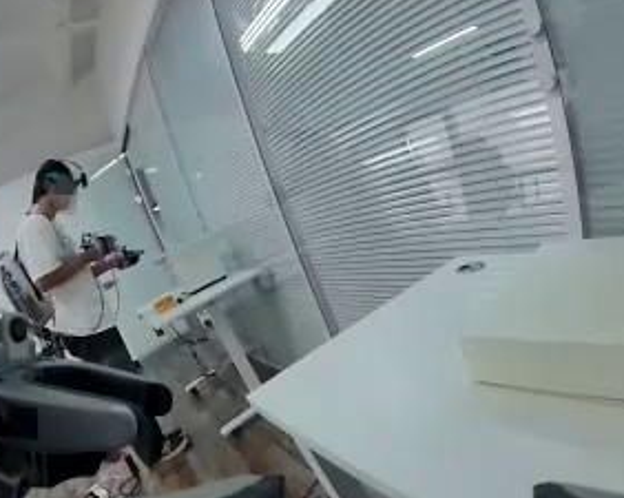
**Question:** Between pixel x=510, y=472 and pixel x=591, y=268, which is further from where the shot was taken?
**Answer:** Pixel x=591, y=268 sits farther back.

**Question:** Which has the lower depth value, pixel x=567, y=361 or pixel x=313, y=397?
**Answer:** Pixel x=567, y=361 is closest.

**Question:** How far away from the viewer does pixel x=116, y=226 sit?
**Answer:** It's 384.6 centimetres away.

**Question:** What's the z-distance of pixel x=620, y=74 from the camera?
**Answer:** Somewhere near 42.1 centimetres.

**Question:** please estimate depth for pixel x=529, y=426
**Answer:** 22.2 centimetres from the camera.

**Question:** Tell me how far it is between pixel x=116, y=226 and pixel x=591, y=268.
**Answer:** About 439.4 centimetres apart.

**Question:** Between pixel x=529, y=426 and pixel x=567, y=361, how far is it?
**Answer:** Around 6.8 centimetres.

